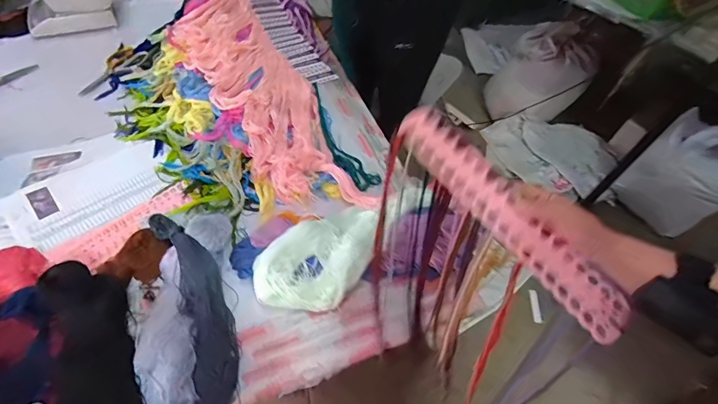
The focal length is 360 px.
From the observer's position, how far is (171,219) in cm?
71.6

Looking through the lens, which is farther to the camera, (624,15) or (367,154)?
(624,15)

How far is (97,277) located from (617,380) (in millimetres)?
1383

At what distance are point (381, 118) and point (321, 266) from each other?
100.0 centimetres

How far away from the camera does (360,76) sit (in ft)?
4.582

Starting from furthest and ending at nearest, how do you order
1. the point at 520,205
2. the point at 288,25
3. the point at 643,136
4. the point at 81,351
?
the point at 643,136 > the point at 288,25 > the point at 81,351 > the point at 520,205

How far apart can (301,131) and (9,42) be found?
0.870 m

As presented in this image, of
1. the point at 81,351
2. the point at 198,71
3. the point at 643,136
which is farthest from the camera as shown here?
the point at 643,136

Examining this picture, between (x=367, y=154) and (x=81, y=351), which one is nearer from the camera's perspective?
(x=81, y=351)

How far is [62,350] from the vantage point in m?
0.557

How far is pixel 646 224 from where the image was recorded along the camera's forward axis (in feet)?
4.866

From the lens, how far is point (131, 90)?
94.0cm

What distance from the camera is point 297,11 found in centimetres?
116.3

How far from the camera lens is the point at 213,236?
0.676 meters

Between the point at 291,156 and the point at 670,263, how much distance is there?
2.267 ft

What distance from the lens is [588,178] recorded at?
4.890 feet

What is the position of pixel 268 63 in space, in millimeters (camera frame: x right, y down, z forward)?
(-245, -378, 988)

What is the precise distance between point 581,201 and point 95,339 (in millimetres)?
1667

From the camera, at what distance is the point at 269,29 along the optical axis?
1.131 m

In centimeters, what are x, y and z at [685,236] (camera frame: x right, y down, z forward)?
(135.0, 14.4, 150.2)

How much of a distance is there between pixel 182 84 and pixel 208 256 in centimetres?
51.0

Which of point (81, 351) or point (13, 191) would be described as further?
point (13, 191)

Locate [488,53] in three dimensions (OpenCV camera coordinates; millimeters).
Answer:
(686, -791, 1925)
